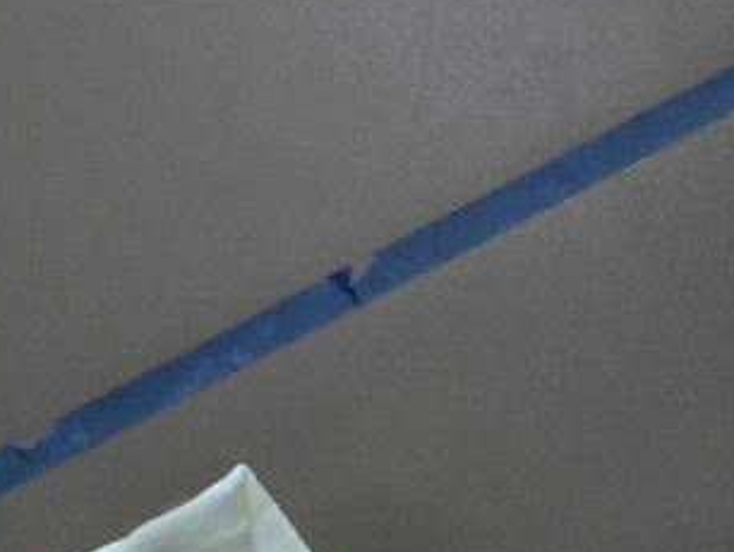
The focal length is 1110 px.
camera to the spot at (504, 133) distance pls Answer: 25.3 cm.
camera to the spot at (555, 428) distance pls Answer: 22.3 cm.
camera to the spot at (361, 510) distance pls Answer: 22.2 cm.
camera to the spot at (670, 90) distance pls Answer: 25.0 cm.
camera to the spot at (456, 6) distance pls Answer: 27.0 cm.
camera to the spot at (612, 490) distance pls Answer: 21.5 cm.
